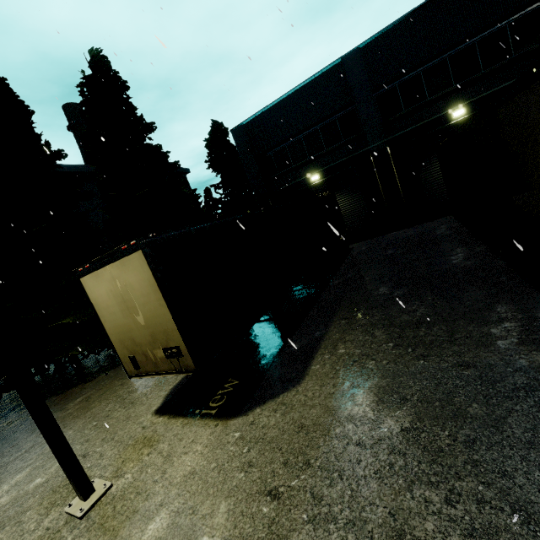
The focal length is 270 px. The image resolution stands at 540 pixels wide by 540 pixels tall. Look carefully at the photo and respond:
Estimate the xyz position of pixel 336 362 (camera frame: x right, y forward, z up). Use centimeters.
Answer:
(134, 546, -187)

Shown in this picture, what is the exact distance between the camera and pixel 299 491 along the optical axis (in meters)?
3.20

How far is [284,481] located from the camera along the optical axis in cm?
339

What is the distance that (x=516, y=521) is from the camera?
226cm

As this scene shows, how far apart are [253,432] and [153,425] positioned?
2666 mm

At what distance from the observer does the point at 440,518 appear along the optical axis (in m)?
2.47

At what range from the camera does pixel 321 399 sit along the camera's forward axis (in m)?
4.57

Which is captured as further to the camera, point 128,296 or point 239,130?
point 239,130

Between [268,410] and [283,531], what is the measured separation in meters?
1.98

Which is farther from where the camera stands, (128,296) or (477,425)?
(128,296)

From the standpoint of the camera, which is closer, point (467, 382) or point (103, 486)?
point (467, 382)

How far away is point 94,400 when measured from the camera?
27.5 feet

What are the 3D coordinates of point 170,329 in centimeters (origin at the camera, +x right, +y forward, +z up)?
(-173, 471, -104)

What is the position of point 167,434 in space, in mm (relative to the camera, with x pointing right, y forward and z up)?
(-1992, 5246, -3205)

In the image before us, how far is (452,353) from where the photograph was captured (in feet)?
14.6

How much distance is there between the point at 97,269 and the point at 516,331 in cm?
737

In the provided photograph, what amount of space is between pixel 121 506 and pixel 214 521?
175 cm

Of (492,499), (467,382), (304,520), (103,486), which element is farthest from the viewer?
(103,486)

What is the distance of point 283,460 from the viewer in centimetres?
370

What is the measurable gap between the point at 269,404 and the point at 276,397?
19 centimetres

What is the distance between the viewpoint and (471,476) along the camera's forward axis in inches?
106

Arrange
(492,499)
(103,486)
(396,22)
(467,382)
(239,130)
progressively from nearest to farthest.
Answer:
(492,499)
(467,382)
(103,486)
(396,22)
(239,130)

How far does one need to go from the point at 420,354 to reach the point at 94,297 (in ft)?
20.6
